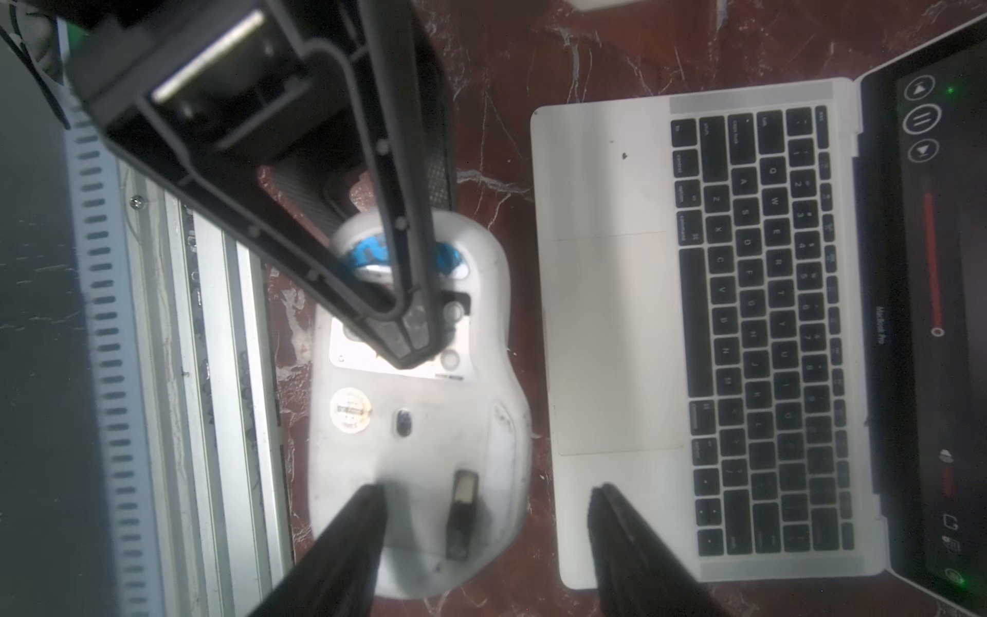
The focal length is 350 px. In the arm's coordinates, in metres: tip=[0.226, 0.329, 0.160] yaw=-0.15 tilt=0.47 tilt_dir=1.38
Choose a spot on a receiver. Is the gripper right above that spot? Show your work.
Receiver: at (461, 507)
Going straight down, the gripper lands at: (487, 501)
Gap right in the picture ~ -0.007 m
Gap up in the picture ~ 0.001 m
Picture right, in the arm's axes = (cos(yaw), sin(yaw)) = (cos(-0.15), sin(-0.15)) = (0.989, -0.149)
Picture up, in the arm's axes = (-sin(yaw), cos(yaw)) = (0.149, 0.989)
Move = gap right * picture right + gap up * picture up = -0.007 * (0.989, -0.149) + 0.001 * (0.149, 0.989) = (-0.007, 0.002) m
New position = tip + move = (0.226, 0.329) + (-0.007, 0.002) = (0.219, 0.331) m
Distance to move = sqrt((-0.007)**2 + 0.002**2) = 0.007 m
Lined up (within 0.02 m)? 0.007 < 0.02, so yes
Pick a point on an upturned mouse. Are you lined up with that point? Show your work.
Upturned mouse: at (416, 427)
Going straight down, the gripper lands at: (487, 501)
Gap right in the picture ~ -0.020 m
Gap up in the picture ~ 0.019 m
Picture right, in the arm's axes = (cos(yaw), sin(yaw)) = (cos(-0.15), sin(-0.15)) = (0.989, -0.149)
Picture up, in the arm's axes = (-sin(yaw), cos(yaw)) = (0.149, 0.989)
Move = gap right * picture right + gap up * picture up = -0.020 * (0.989, -0.149) + 0.019 * (0.149, 0.989) = (-0.017, 0.022) m
New position = tip + move = (0.226, 0.329) + (-0.017, 0.022) = (0.209, 0.351) m
Distance to move = sqrt((-0.017)**2 + 0.022**2) = 0.028 m
Lined up (within 0.02 m)? 0.028 >= 0.02, so no
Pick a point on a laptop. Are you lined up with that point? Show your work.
Laptop: at (609, 343)
Going straight down, the gripper lands at: (487, 501)
Gap right in the picture ~ 0.085 m
Gap up in the picture ~ 0.028 m
Picture right, in the arm's axes = (cos(yaw), sin(yaw)) = (cos(-0.15), sin(-0.15)) = (0.989, -0.149)
Picture up, in the arm's axes = (-sin(yaw), cos(yaw)) = (0.149, 0.989)
Move = gap right * picture right + gap up * picture up = 0.085 * (0.989, -0.149) + 0.028 * (0.149, 0.989) = (0.088, 0.015) m
New position = tip + move = (0.226, 0.329) + (0.088, 0.015) = (0.314, 0.344) m
Distance to move = sqrt(0.088**2 + 0.015**2) = 0.089 m
Lined up (within 0.02 m)? 0.089 >= 0.02, so no
